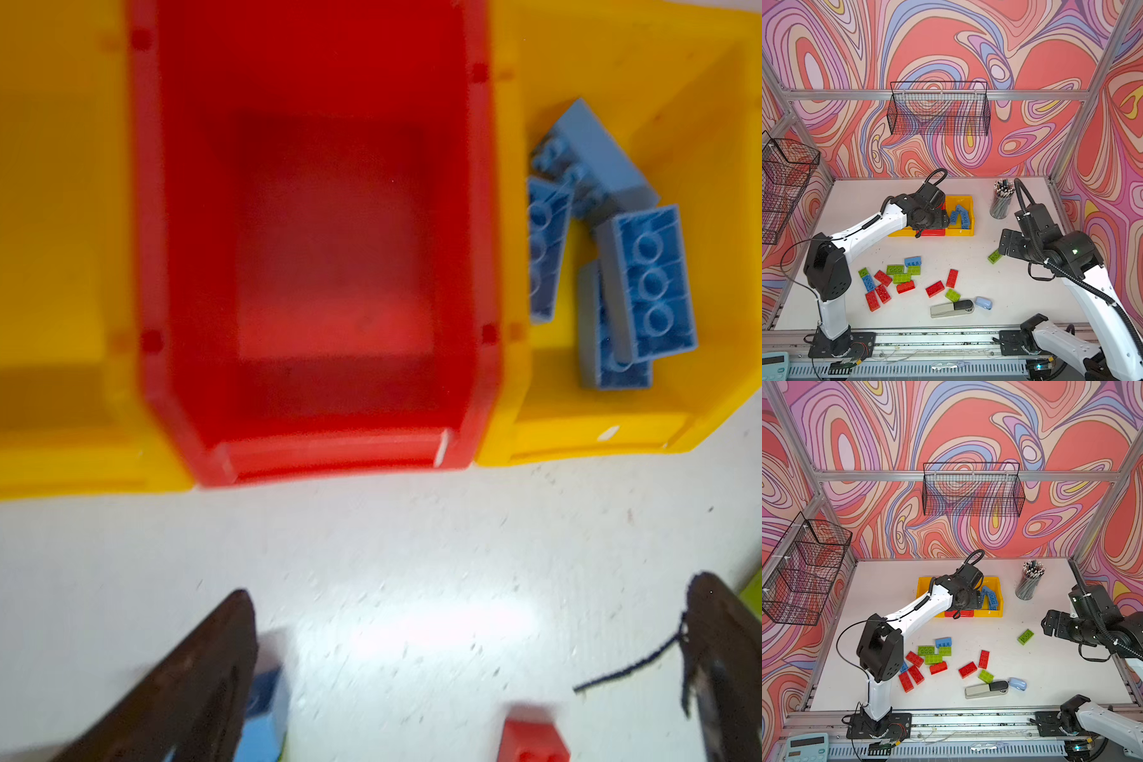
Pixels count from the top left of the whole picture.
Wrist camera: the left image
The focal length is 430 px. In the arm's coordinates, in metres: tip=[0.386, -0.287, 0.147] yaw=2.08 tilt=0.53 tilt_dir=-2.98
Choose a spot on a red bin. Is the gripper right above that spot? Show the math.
Red bin: pixel (322, 455)
Going straight down, the gripper lands at: (378, 483)
Gap right in the image: about -0.027 m
Gap up in the image: about 0.021 m
Image right, in the arm's axes = (cos(yaw), sin(yaw)) = (cos(2.08), sin(2.08)) = (-0.487, 0.873)
Image up, in the arm's axes = (-sin(yaw), cos(yaw)) = (-0.873, -0.487)
Move = gap right * image right + gap up * image up = -0.027 * (-0.487, 0.873) + 0.021 * (-0.873, -0.487) = (-0.005, -0.034) m
New position = tip + move = (0.386, -0.287) + (-0.005, -0.034) = (0.381, -0.321) m
Length of the move = sqrt((-0.005)^2 + (-0.034)^2) = 0.034 m
Lined up (within 0.02 m)? 0.034 >= 0.02, so no
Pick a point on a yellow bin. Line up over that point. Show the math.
Yellow bin: pixel (744, 197)
Going straight down, the gripper lands at: (378, 483)
Gap right in the image: about 0.148 m
Gap up in the image: about 0.123 m
Image right, in the arm's axes = (cos(yaw), sin(yaw)) = (cos(2.08), sin(2.08)) = (-0.487, 0.873)
Image up, in the arm's axes = (-sin(yaw), cos(yaw)) = (-0.873, -0.487)
Move = gap right * image right + gap up * image up = 0.148 * (-0.487, 0.873) + 0.123 * (-0.873, -0.487) = (-0.179, 0.069) m
New position = tip + move = (0.386, -0.287) + (-0.179, 0.069) = (0.207, -0.218) m
Length of the move = sqrt((-0.179)^2 + 0.069^2) = 0.192 m
Lined up to begin with (within 0.02 m)? 0.192 >= 0.02, so no
